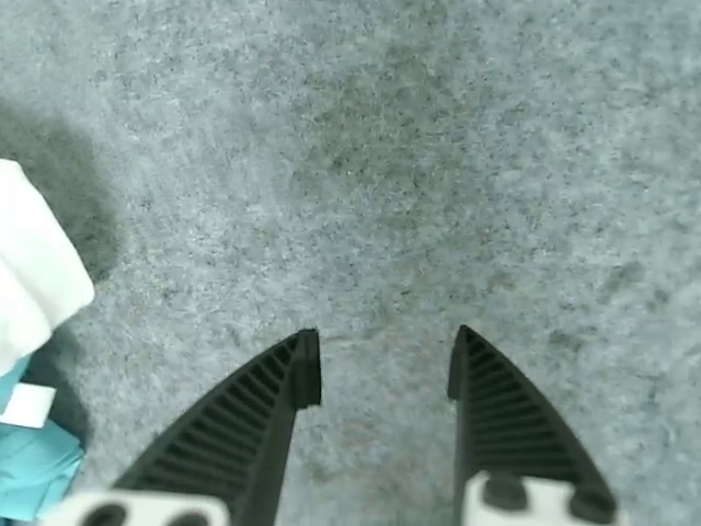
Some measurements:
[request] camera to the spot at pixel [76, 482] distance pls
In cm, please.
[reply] 19.4
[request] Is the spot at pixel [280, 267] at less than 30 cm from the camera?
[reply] yes
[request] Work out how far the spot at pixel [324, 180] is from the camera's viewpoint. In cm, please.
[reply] 17.7
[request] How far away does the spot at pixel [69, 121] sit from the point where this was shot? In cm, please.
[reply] 17.4
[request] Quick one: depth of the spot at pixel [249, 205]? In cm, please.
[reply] 17.8
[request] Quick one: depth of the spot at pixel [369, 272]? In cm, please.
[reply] 18.2
